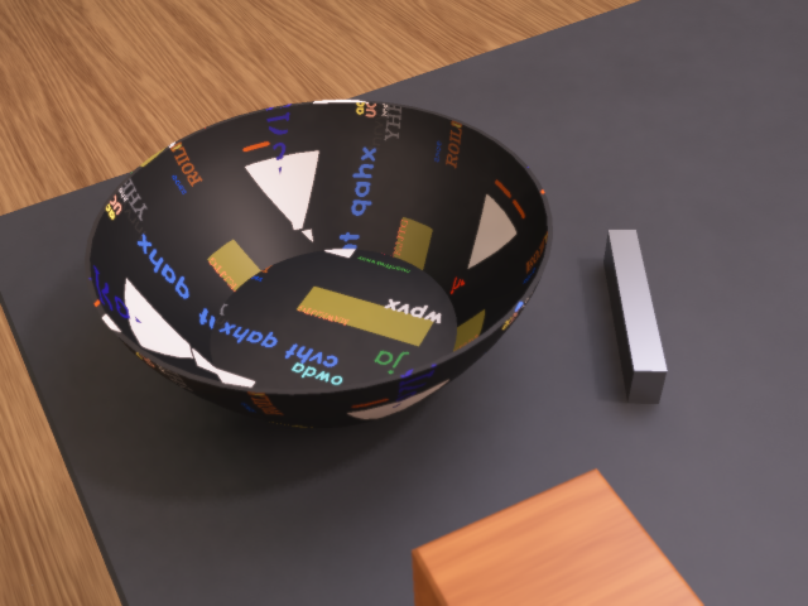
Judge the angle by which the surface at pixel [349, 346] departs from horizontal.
0°
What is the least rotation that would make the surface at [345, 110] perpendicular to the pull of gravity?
75°
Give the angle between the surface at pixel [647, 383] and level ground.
90°
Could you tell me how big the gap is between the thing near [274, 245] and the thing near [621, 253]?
4.3 centimetres
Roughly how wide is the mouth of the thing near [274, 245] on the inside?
16.0 centimetres
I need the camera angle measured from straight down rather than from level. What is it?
47°
